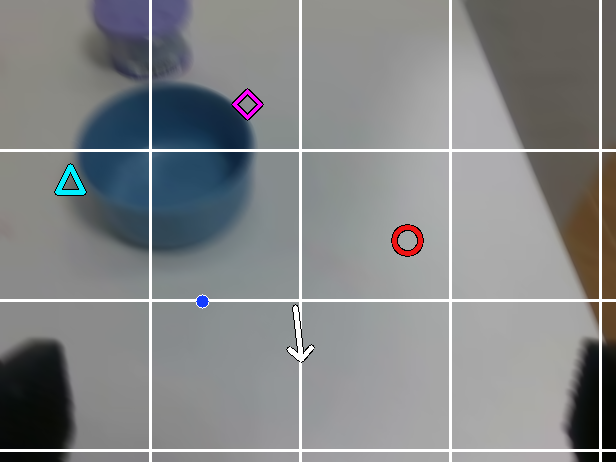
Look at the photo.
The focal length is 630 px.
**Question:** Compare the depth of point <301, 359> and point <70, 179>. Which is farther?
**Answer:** point <70, 179>

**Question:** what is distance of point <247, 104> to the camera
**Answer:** 52.8 centimetres

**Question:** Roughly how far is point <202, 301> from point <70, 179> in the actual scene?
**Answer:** 14.9 centimetres

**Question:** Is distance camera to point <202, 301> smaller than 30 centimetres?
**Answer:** no

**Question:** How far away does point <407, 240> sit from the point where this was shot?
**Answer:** 44.9 centimetres

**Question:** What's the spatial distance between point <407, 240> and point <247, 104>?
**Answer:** 18.4 centimetres

